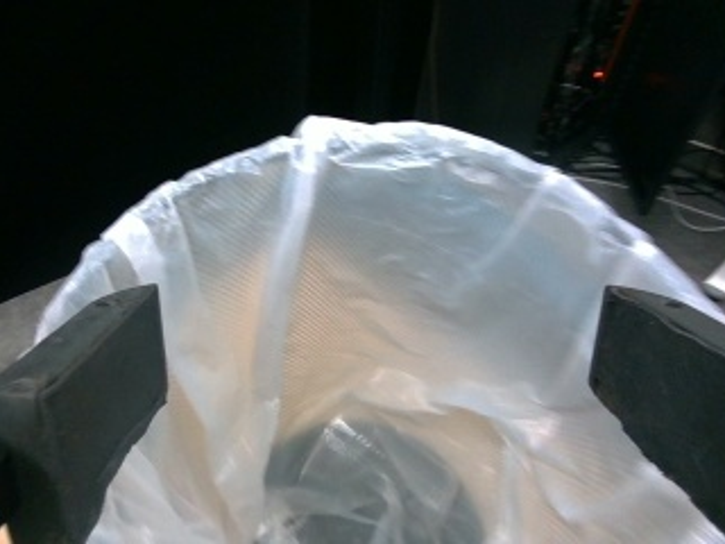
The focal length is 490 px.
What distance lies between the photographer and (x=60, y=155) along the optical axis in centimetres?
83.2

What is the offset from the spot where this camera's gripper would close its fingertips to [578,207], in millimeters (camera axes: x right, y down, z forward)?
(95, -36, 114)

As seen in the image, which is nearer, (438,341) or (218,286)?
(218,286)

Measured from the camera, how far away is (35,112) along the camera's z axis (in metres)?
0.77

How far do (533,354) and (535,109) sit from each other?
1449 millimetres

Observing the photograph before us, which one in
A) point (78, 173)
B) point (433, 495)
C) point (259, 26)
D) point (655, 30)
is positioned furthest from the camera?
point (655, 30)

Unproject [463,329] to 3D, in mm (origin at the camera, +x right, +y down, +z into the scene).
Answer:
(62, 36, 310)

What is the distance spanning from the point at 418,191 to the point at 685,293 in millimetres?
128

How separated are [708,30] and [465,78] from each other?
60.0 centimetres

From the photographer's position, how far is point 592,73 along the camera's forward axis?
1754 millimetres

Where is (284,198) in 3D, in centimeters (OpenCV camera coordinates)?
(-4.1, -3.8, 25.5)

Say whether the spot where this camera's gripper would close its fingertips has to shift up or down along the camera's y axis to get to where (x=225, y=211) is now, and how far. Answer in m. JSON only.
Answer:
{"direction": "up", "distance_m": 0.036}

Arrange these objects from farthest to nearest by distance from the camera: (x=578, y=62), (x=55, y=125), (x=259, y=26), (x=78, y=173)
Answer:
(x=578, y=62), (x=259, y=26), (x=78, y=173), (x=55, y=125)

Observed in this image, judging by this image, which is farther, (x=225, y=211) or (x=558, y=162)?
(x=558, y=162)

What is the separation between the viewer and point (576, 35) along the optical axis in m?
1.65

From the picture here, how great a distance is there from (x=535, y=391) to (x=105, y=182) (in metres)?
0.89

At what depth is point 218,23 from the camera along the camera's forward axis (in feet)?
3.09

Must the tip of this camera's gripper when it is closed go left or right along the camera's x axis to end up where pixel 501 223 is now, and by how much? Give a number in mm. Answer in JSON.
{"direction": "right", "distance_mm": 69}

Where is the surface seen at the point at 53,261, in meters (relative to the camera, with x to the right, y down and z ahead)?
(-0.602, -0.020, 0.919)

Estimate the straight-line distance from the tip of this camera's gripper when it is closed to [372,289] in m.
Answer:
0.20

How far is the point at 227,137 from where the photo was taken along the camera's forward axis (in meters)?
1.07

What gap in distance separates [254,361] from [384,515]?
6.44 inches

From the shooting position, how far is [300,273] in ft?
0.94

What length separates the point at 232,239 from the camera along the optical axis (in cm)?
24.7

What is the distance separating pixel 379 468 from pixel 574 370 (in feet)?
0.56

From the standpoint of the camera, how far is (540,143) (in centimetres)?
175.2

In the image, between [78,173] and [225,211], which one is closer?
[225,211]
